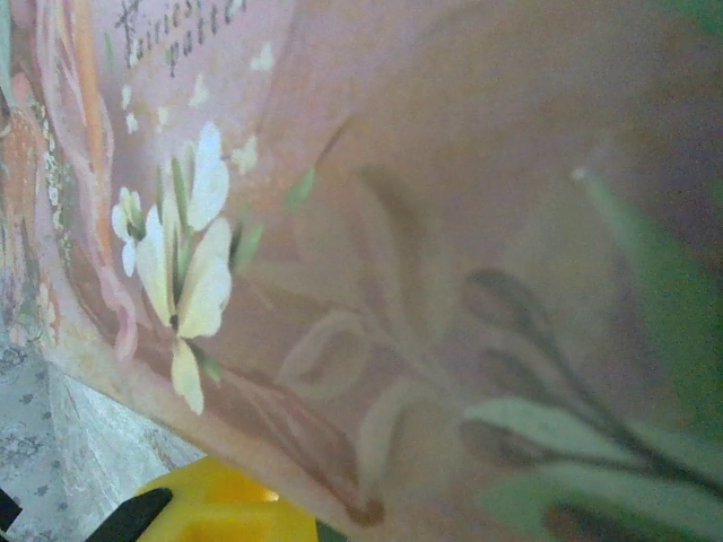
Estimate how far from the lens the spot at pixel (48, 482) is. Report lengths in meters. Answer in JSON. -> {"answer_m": 0.552}
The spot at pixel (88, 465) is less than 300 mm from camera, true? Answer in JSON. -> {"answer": false}
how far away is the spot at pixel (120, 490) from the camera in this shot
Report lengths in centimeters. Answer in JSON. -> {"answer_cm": 36.3}
